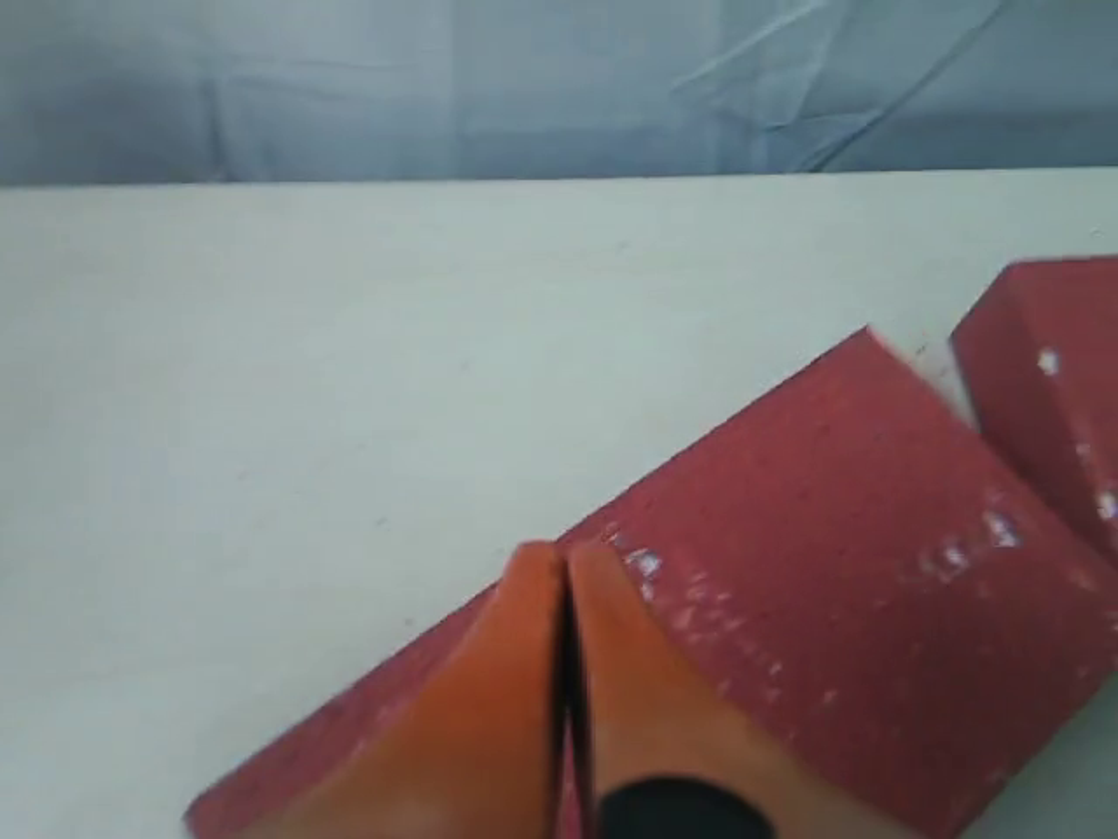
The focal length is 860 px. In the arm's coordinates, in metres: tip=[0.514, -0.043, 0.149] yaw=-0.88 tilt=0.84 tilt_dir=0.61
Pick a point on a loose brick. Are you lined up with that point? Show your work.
Loose brick: pixel (821, 558)
Spot straight below the gripper: (507, 733)
Gap right in the picture ≈ 0.085 m
Gap up in the picture ≈ 0.042 m
Picture right, in the arm's axes = (cos(yaw), sin(yaw)) = (cos(-0.88), sin(-0.88)) = (0.637, -0.771)
Picture up, in the arm's axes = (-sin(yaw), cos(yaw)) = (0.771, 0.637)
Move = gap right × picture right + gap up × picture up = 0.085 × (0.637, -0.771) + 0.042 × (0.771, 0.637) = (0.087, -0.039) m
Target = tip + move = (0.514, -0.043) + (0.087, -0.039) = (0.601, -0.082) m
Distance to move = √(0.087² + (-0.039)²) = 0.095 m
Lined up (within 0.02 m)? 0.095 ≥ 0.02, so no
